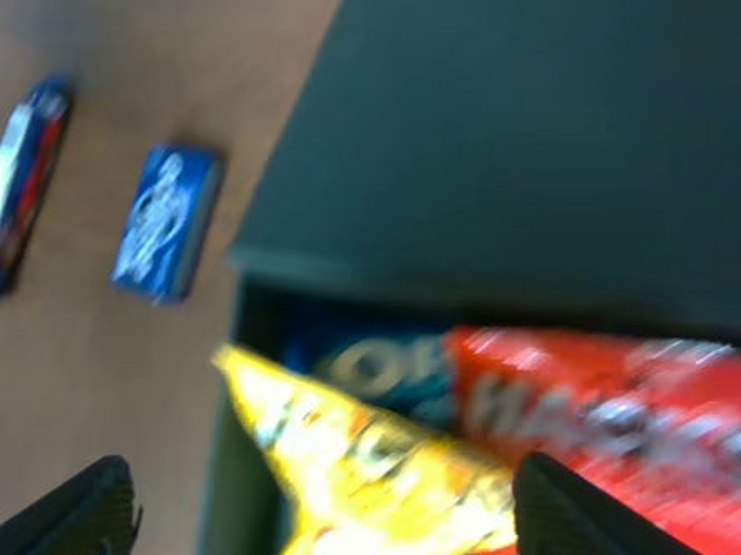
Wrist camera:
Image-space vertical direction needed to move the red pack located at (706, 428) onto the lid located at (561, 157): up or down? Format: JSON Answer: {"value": "up"}
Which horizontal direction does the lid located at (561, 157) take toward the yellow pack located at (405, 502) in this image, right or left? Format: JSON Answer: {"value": "left"}
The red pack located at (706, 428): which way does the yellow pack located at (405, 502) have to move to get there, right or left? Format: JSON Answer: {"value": "right"}
